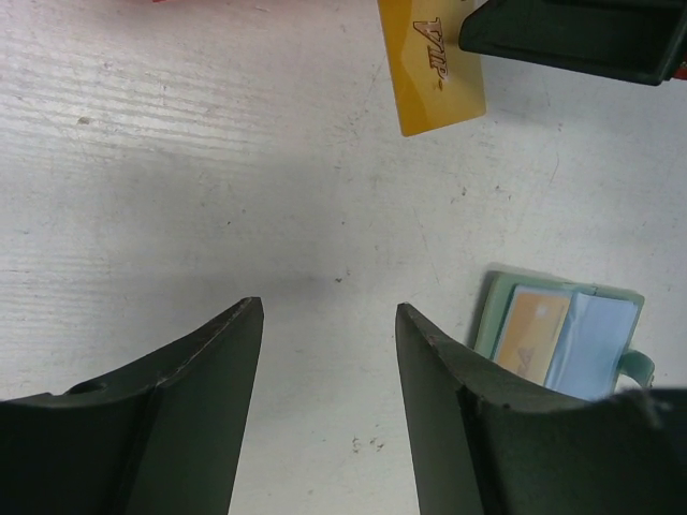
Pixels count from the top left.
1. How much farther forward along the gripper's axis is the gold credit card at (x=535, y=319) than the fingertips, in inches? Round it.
2 inches forward.
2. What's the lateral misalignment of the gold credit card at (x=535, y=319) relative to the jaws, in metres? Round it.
It comes to 0.12 metres right.
